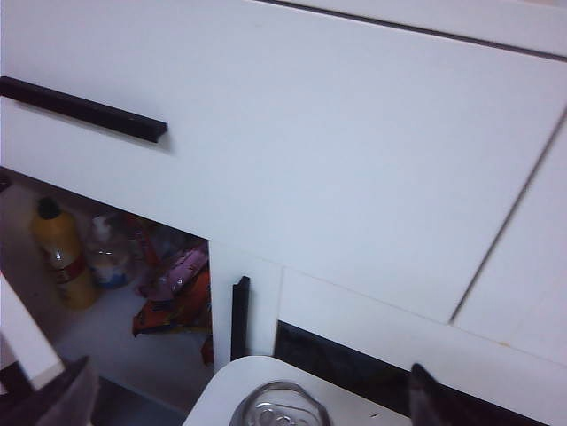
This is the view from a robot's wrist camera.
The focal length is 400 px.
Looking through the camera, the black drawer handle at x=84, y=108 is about 28.1cm away.
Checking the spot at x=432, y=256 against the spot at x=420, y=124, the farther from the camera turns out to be the spot at x=432, y=256.
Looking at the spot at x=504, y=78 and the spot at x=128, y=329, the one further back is the spot at x=128, y=329.
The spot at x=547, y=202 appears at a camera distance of 21.1cm.
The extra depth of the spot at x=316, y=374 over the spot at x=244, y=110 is 14.3cm.
